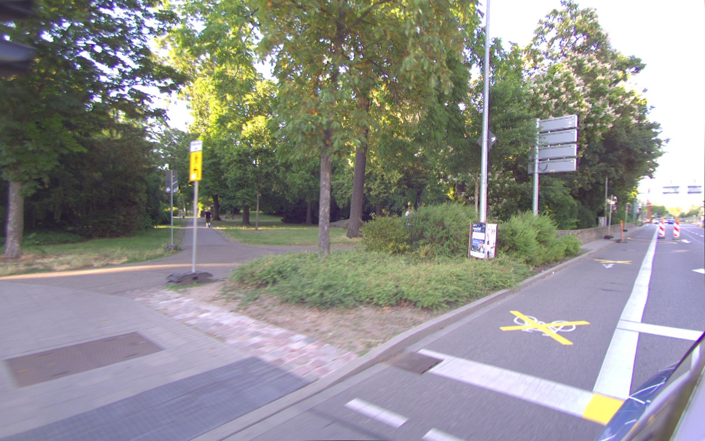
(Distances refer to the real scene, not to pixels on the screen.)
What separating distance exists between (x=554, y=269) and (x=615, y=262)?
3.90 meters

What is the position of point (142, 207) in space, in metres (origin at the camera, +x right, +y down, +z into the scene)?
(-11.24, -0.49, 19.98)

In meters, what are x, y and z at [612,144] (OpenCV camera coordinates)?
(18.19, -4.77, 25.06)

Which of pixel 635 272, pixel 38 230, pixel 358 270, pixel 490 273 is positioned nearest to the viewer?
pixel 358 270

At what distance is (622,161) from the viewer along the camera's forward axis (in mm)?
25489

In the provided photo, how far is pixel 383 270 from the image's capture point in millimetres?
6498

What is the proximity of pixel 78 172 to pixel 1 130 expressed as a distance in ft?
30.2

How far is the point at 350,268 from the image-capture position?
7.05m

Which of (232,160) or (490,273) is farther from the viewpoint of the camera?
(232,160)

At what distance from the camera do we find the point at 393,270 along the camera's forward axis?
6.49 meters

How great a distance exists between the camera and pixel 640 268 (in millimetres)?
10501

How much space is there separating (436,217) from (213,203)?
151ft

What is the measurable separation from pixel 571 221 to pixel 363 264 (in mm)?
17675

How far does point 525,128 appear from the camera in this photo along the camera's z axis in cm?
1333

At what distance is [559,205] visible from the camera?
1936 centimetres

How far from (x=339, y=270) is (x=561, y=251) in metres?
9.29

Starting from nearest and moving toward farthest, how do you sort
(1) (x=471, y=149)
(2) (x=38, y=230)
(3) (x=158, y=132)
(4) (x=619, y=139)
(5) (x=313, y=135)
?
(5) (x=313, y=135)
(1) (x=471, y=149)
(2) (x=38, y=230)
(4) (x=619, y=139)
(3) (x=158, y=132)

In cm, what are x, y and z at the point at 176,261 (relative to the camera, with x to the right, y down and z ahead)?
(-493, 125, 1048)

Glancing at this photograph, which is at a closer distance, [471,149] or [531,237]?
[531,237]

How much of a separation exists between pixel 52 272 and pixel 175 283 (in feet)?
13.3

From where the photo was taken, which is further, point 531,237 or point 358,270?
point 531,237

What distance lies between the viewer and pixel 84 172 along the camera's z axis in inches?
685

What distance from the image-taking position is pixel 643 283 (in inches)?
316
